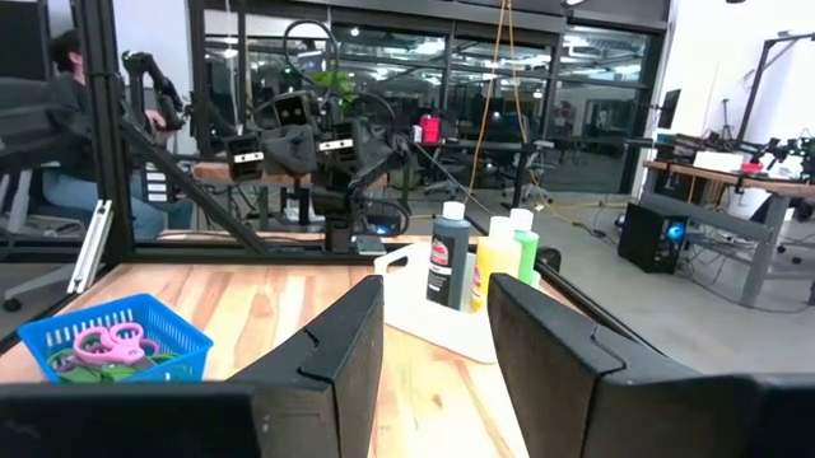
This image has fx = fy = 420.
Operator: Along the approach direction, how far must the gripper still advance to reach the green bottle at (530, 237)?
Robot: 37.9 cm.
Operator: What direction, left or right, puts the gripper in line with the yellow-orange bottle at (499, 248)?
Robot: Right.
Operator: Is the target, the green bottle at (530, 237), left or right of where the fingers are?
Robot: Right.
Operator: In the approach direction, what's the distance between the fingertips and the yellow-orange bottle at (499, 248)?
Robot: 32.1 cm.
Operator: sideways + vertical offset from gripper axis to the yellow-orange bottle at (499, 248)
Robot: Right 9.2 cm and down 12.4 cm.
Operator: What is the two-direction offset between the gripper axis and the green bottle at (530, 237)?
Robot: Right 14.3 cm and down 13.4 cm.
